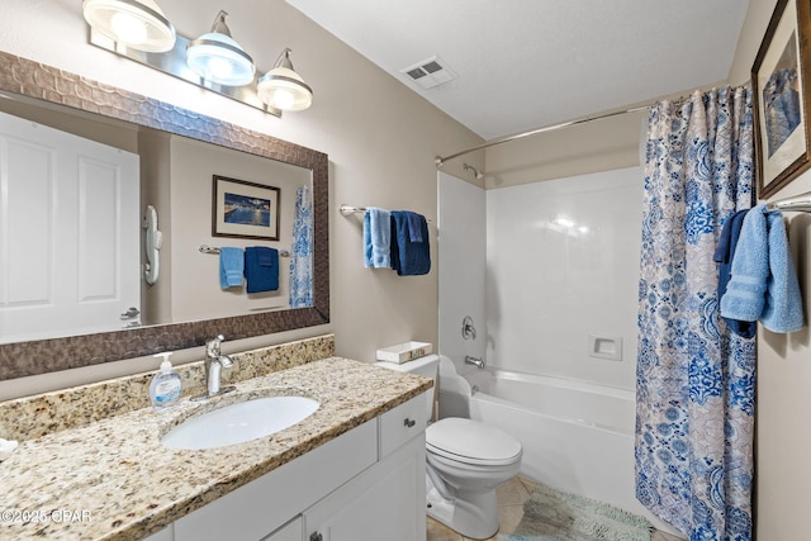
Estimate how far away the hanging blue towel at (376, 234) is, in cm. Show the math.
Edges: (376, 207), (376, 268)
Actual size ~ 31.1 cm
Size in pixels = 268 - 207 = 61 px
Focal length ~ 350 px
Distance from the camera = focal length * actual size / size in pixels = 350 * 31.1 / 61 = 178.4 cm
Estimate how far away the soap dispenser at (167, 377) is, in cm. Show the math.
Edges: (164, 352), (164, 407)
Actual size ~ 16.2 cm
Size in pixels = 407 - 352 = 55 px
Distance from the camera = focal length * actual size / size in pixels = 350 * 16.2 / 55 = 103.1 cm
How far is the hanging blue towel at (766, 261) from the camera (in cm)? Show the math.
Edges: (764, 204), (765, 328)
Actual size ~ 35.2 cm
Size in pixels = sqrt((765 - 764)**2 + (328 - 204)**2) = 124 px
Distance from the camera = focal length * actual size / size in pixels = 350 * 35.2 / 124 = 99.4 cm
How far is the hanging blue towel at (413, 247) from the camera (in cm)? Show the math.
Edges: (411, 211), (411, 276)
Actual size ~ 35.1 cm
Size in pixels = 276 - 211 = 65 px
Distance from the camera = focal length * actual size / size in pixels = 350 * 35.1 / 65 = 189.0 cm
